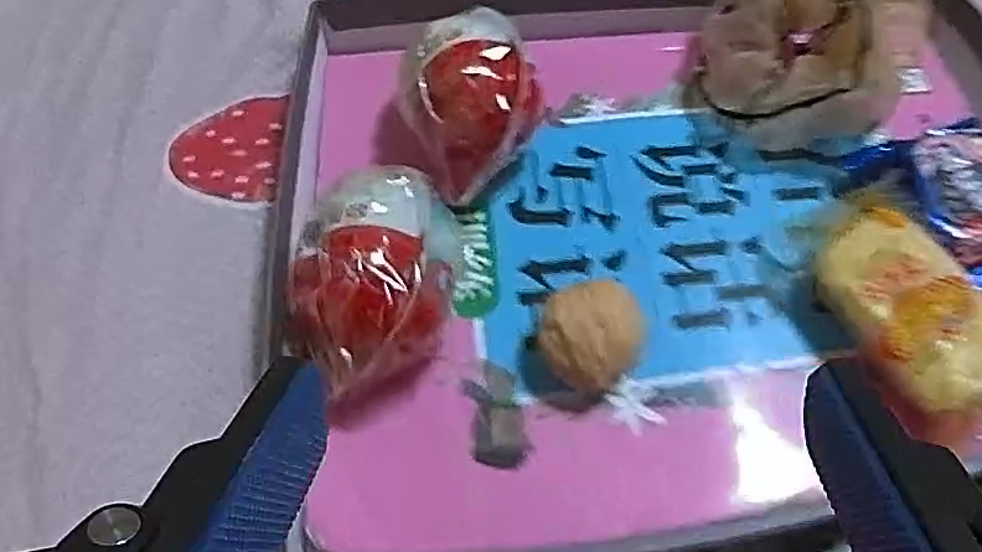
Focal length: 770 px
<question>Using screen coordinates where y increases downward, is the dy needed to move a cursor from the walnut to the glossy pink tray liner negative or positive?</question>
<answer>positive</answer>
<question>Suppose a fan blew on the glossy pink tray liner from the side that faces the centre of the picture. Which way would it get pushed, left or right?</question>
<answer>right</answer>
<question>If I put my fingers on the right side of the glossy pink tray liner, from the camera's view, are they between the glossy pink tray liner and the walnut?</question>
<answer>no</answer>
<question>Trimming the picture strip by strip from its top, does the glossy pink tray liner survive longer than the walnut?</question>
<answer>yes</answer>
